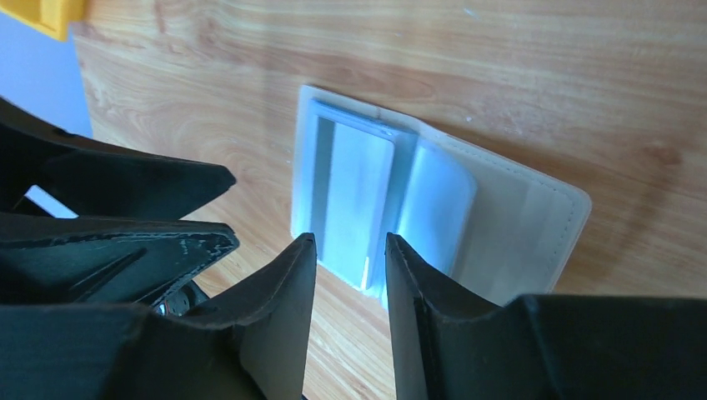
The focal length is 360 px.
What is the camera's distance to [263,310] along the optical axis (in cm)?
7.0

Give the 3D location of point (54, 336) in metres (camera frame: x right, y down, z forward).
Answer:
(-0.027, 0.013, 0.032)

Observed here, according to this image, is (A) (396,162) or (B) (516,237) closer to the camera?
(B) (516,237)

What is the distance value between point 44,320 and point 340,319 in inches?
8.73

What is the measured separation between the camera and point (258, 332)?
0.061 metres

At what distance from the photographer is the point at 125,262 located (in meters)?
0.140

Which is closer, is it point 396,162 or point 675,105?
point 675,105

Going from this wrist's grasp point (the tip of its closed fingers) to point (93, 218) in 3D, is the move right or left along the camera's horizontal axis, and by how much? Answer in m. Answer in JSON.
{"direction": "left", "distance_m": 0.090}

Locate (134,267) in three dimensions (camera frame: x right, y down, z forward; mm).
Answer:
(-86, 28, 143)

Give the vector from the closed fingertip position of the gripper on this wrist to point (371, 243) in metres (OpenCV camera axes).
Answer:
(0.017, 0.006, 0.038)

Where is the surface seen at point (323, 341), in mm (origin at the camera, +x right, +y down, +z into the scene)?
(-19, 105, 263)

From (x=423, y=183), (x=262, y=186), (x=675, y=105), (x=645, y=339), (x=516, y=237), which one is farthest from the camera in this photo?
(x=262, y=186)

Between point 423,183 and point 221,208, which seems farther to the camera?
point 221,208

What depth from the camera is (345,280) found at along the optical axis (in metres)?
0.209

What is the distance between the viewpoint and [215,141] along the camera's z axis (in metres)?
0.301

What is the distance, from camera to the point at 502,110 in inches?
5.39

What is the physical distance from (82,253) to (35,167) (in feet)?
0.220

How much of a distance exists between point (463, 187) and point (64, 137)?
0.614 feet

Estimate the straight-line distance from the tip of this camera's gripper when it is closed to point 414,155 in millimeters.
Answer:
54

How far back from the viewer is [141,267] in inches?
5.66

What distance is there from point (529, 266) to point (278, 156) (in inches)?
6.61

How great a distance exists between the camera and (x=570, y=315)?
33 millimetres

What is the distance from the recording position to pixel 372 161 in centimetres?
17.1

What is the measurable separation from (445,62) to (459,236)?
0.074 m

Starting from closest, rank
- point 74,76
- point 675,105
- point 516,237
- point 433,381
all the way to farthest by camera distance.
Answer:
point 433,381 → point 675,105 → point 516,237 → point 74,76

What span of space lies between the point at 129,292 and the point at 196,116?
8.06 inches

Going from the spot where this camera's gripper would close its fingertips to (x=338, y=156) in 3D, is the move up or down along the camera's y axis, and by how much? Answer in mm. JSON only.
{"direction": "up", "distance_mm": 40}
